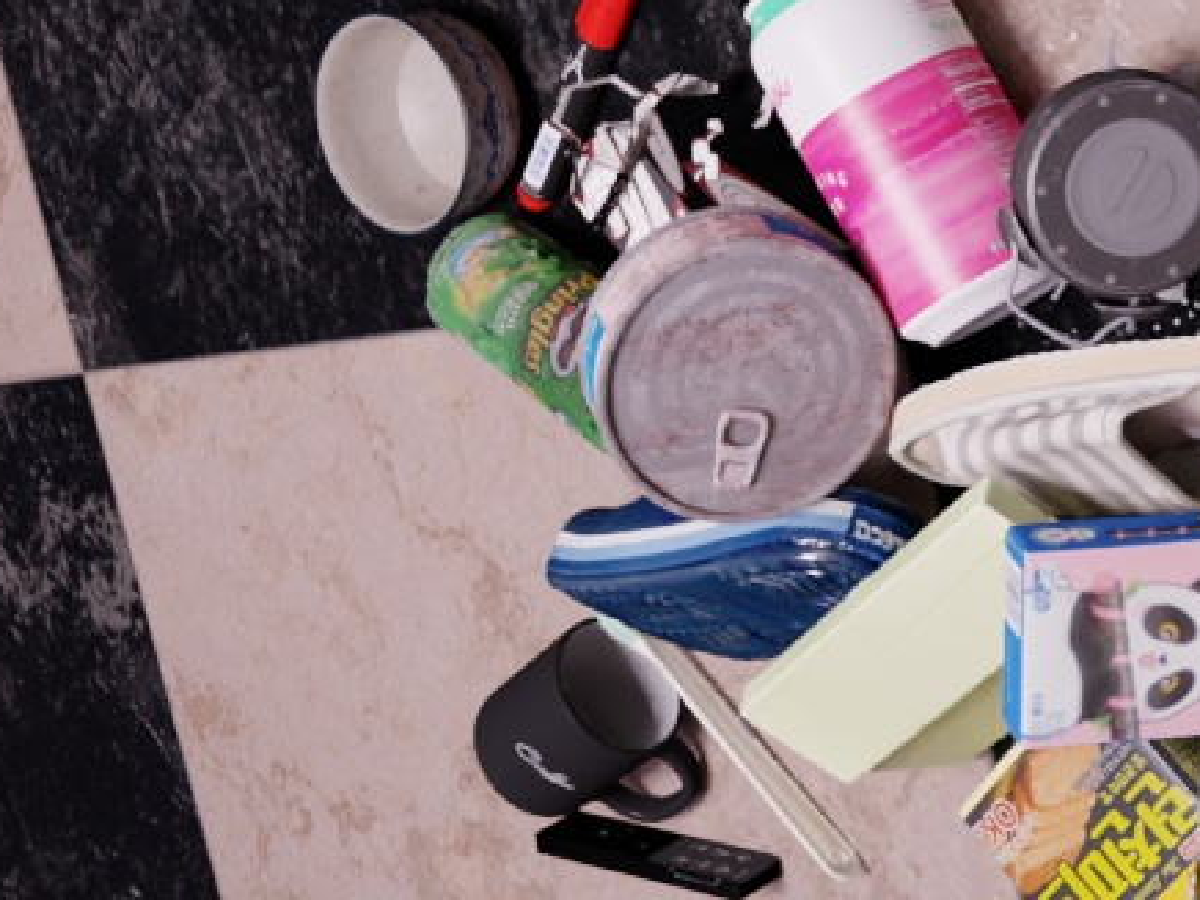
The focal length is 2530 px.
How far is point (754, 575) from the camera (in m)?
1.156
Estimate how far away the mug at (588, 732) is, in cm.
132.7
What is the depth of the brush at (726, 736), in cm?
129.1
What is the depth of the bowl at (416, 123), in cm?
129.5
